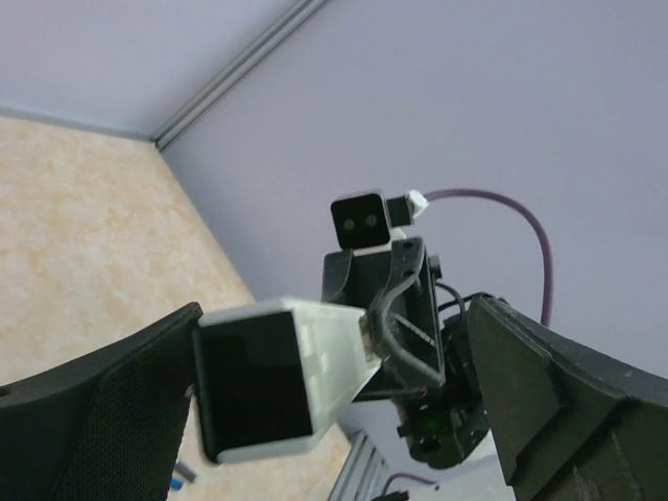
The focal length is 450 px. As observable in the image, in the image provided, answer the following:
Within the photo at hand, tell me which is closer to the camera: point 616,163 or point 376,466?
point 616,163

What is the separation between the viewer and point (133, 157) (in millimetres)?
811

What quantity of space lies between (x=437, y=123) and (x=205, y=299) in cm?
50.6

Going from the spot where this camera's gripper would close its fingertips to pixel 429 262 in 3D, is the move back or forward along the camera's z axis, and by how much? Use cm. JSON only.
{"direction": "forward", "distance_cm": 16.2}

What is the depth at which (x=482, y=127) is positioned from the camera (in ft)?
2.57

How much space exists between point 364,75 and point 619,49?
1.381 ft

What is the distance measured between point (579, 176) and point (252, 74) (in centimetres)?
63.5

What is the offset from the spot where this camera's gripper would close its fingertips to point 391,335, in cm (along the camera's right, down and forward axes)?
(2.5, 2.2, 6.8)

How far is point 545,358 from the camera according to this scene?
9.8 cm

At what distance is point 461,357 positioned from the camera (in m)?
0.34

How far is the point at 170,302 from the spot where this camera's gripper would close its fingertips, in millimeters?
574

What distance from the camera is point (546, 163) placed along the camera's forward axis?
29.88 inches

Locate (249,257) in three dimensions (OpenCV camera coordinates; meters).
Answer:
(-0.170, 0.014, 0.921)

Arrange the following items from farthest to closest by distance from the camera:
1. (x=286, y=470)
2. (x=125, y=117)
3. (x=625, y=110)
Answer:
(x=125, y=117) → (x=625, y=110) → (x=286, y=470)

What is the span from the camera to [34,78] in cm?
62.7

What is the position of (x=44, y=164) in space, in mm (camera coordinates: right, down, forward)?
(-396, -118, 618)

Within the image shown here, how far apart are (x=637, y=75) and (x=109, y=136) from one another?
885mm

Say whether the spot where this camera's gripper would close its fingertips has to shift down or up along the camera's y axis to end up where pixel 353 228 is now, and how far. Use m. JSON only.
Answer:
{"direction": "up", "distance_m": 0.037}

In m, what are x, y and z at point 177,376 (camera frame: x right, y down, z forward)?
(-0.041, 0.033, 0.118)

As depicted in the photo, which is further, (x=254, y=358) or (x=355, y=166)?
(x=355, y=166)

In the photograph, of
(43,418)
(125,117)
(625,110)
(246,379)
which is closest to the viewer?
(43,418)

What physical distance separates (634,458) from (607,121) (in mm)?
807

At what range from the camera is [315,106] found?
865 mm

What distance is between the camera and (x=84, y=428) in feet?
0.25

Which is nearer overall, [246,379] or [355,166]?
[246,379]

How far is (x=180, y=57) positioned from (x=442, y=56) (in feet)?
1.50

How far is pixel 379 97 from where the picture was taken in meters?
0.83
